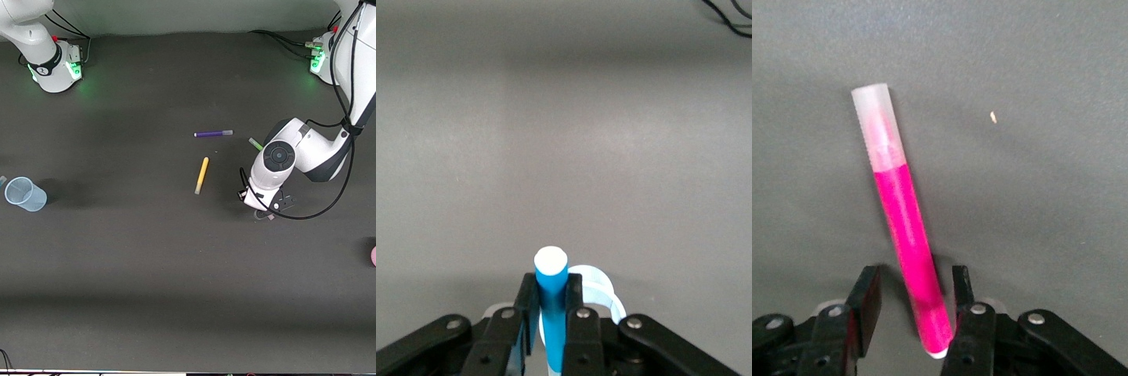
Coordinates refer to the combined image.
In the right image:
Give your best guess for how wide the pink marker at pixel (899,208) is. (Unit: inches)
0.6 inches
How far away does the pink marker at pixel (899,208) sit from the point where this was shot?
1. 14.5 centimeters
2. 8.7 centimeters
1.
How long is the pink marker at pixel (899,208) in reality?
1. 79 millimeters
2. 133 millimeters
2.
